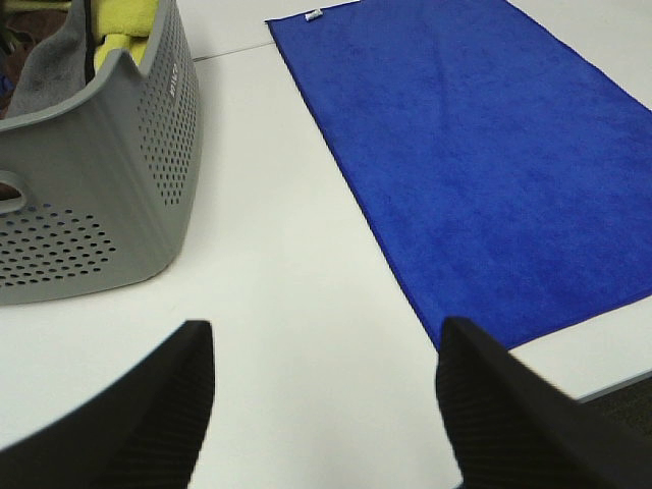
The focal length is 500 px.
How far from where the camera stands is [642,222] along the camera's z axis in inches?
17.59

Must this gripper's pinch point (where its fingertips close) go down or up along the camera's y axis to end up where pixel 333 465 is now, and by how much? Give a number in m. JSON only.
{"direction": "down", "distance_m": 0.132}

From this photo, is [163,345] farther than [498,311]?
No

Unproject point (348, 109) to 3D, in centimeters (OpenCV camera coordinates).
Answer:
(2.9, -13.3, 59.3)

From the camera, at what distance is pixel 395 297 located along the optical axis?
421 mm

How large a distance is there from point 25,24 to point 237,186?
1.098 feet

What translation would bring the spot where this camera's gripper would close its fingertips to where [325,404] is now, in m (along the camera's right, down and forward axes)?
(0.001, 0.101, 0.247)

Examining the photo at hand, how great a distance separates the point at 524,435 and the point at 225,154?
1.701ft

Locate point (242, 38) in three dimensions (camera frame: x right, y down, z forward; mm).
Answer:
(-117, -265, 727)

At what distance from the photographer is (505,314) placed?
1.316ft

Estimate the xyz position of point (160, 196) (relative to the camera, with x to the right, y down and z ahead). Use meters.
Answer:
(-0.139, -0.022, 0.427)

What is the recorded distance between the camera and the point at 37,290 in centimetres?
43.7

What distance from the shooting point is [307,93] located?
0.622 meters

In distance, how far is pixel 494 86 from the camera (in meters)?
0.593

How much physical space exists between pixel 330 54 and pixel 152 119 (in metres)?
0.327

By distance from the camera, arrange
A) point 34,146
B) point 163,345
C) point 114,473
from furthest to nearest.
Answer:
point 34,146, point 163,345, point 114,473

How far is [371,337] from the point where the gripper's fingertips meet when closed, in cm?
28.8

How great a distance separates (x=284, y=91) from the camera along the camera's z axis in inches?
24.92

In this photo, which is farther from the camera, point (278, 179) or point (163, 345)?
point (278, 179)

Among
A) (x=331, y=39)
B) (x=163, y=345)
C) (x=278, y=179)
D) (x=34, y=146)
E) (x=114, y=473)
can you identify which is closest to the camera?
(x=114, y=473)

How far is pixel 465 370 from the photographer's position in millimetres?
101

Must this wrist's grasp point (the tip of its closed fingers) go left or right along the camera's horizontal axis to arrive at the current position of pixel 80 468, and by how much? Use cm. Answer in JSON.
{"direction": "left", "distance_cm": 3.0}

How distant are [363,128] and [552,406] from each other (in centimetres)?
50.5

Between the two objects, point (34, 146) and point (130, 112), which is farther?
point (130, 112)

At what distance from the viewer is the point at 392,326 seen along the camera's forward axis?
0.404m

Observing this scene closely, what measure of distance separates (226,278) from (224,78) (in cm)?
32.2

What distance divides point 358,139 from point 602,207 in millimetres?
248
